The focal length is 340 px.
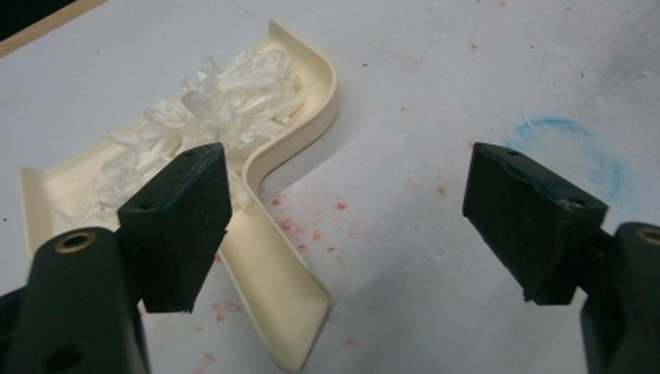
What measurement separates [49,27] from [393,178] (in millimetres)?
416

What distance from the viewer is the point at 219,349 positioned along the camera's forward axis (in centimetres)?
13.6

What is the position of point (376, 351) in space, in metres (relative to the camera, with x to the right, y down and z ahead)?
(0.017, 0.060, 0.125)

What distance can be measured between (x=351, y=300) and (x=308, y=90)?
125mm

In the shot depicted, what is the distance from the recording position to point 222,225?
101mm

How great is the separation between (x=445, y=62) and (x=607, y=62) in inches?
3.10

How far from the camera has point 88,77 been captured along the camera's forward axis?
26.2cm

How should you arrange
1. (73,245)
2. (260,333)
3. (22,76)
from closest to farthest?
(73,245), (260,333), (22,76)

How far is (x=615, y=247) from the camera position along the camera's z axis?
69 mm

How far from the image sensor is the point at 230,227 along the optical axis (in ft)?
0.544

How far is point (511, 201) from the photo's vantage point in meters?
0.087

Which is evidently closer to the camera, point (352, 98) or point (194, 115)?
point (194, 115)

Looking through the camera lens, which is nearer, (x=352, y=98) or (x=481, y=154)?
(x=481, y=154)

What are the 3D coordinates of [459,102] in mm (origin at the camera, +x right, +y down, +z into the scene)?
(68, -44, 178)

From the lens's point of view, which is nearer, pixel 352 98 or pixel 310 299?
pixel 310 299

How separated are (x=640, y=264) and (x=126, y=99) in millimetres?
276

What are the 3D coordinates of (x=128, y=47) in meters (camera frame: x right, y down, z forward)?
(-0.164, -0.113, 0.274)

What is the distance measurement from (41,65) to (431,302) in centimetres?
35.6

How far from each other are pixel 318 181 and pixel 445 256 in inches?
2.71

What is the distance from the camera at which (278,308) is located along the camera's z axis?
140 millimetres

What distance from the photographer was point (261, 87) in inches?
7.05

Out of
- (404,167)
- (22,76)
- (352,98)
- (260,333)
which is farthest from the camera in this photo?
(22,76)

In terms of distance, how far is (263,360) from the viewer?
0.131 metres
